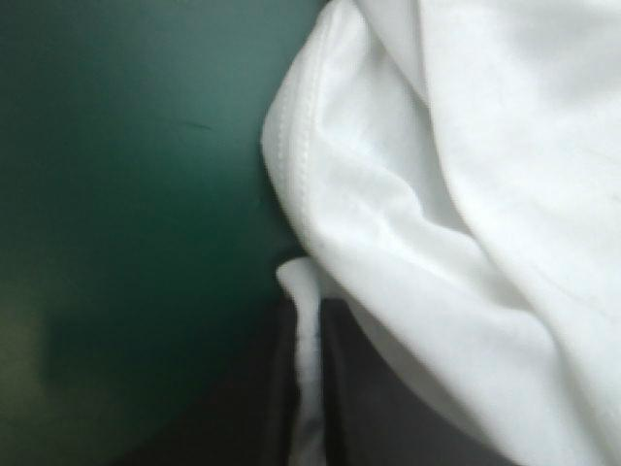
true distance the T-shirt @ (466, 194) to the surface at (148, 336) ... 8.2cm
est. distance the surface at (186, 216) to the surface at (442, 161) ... 6.2cm
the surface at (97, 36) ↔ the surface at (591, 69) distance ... 11.8cm
